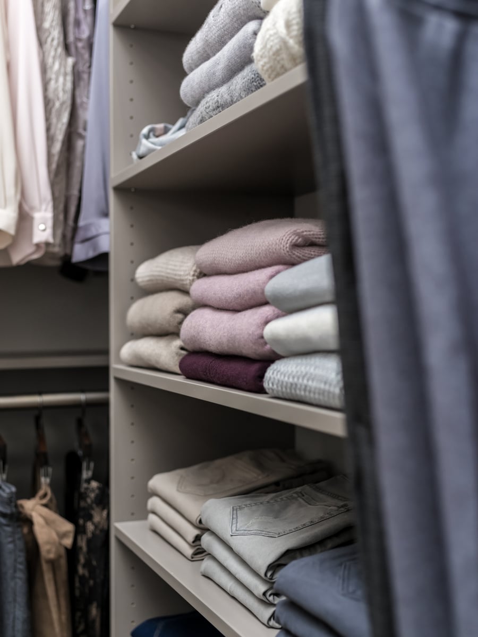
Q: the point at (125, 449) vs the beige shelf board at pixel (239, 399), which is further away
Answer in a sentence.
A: The point at (125, 449) sits farther back.
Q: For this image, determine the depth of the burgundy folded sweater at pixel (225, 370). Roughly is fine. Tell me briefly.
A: Somewhere near 8 feet.
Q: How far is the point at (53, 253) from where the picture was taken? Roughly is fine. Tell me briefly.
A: 12 feet.
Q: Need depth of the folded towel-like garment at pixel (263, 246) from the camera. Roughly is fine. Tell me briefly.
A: Around 8 feet.
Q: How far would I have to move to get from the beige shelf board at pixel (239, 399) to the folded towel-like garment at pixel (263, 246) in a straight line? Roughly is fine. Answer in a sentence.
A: It comes to 1 foot.
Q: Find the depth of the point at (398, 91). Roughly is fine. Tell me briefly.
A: Around 5 feet.
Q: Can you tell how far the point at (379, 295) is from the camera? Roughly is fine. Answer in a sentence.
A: That's 5 feet.
